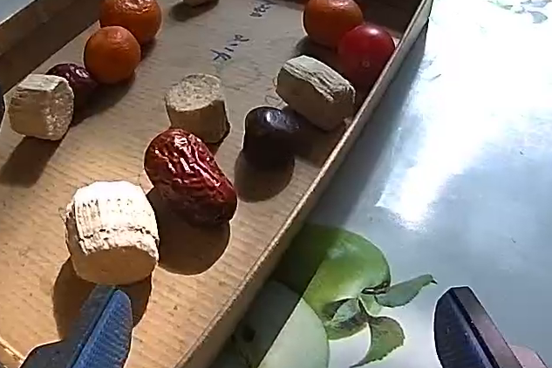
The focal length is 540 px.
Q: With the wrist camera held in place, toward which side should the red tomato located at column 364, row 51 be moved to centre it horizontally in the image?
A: left
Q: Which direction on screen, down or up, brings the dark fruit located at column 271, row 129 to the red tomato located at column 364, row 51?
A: up
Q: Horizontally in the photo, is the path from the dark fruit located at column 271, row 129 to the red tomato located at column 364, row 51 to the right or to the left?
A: right
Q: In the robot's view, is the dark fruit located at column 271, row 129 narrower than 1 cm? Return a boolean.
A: False
